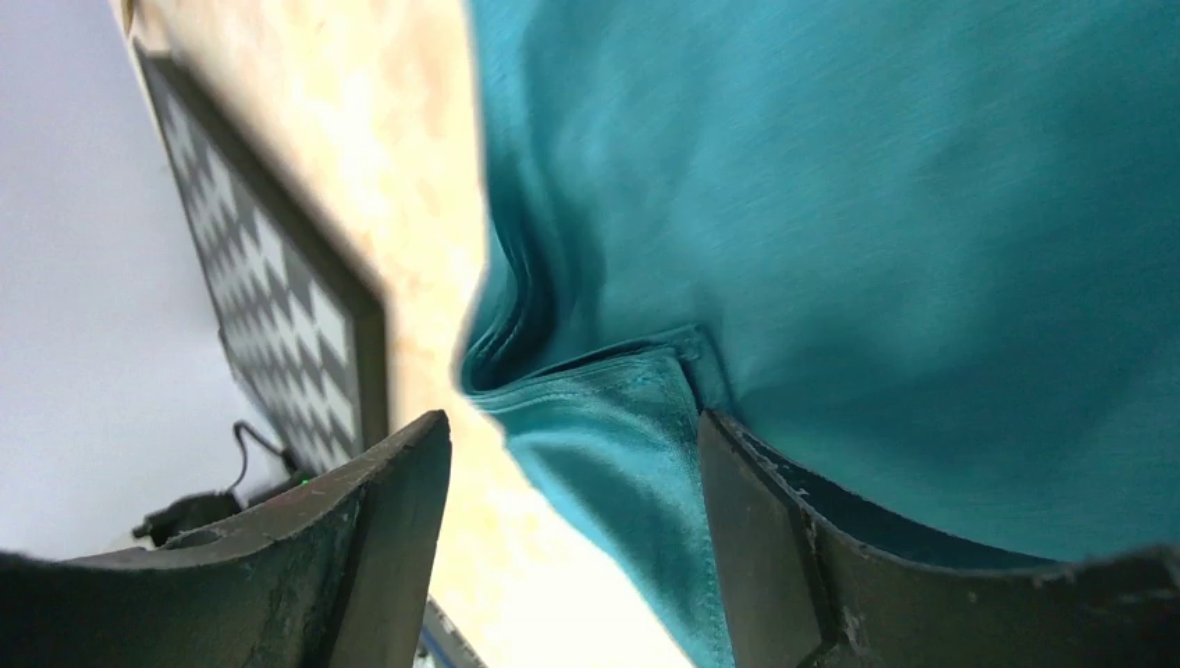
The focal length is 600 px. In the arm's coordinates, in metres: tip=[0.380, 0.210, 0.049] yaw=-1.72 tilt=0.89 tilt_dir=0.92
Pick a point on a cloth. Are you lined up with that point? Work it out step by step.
Cloth: at (834, 195)
Spot straight below the gripper: (640, 385)
Offset right in the picture ≈ 0.041 m
Offset up in the picture ≈ 0.060 m
Picture right, in the arm's axes = (cos(yaw), sin(yaw)) = (cos(-1.72), sin(-1.72)) = (-0.149, -0.989)
Picture up, in the arm's axes = (-sin(yaw), cos(yaw)) = (0.989, -0.149)
Move = offset right · picture right + offset up · picture up = 0.041 · (-0.149, -0.989) + 0.060 · (0.989, -0.149) = (0.053, -0.049) m
New position = tip + move = (0.380, 0.210) + (0.053, -0.049) = (0.433, 0.161) m
Distance to move = √(0.053² + (-0.049)²) = 0.072 m
Lined up (within 0.02 m)? 0.072 ≥ 0.02, so no
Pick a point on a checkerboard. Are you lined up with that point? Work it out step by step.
Checkerboard: at (297, 306)
Spot straight below the gripper: (640, 385)
Offset right in the picture ≈ -0.262 m
Offset up in the picture ≈ -0.063 m, ignoring height (the point only appears above the landing spot because of the viewpoint)
Picture right, in the arm's axes = (cos(yaw), sin(yaw)) = (cos(-1.72), sin(-1.72)) = (-0.149, -0.989)
Picture up, in the arm's axes = (-sin(yaw), cos(yaw)) = (0.989, -0.149)
Move = offset right · picture right + offset up · picture up = -0.262 · (-0.149, -0.989) + (-0.063) · (0.989, -0.149) = (-0.023, 0.269) m
New position = tip + move = (0.380, 0.210) + (-0.023, 0.269) = (0.357, 0.479) m
Distance to move = √((-0.023)² + 0.269²) = 0.270 m
Lined up (within 0.02 m)? 0.270 ≥ 0.02, so no
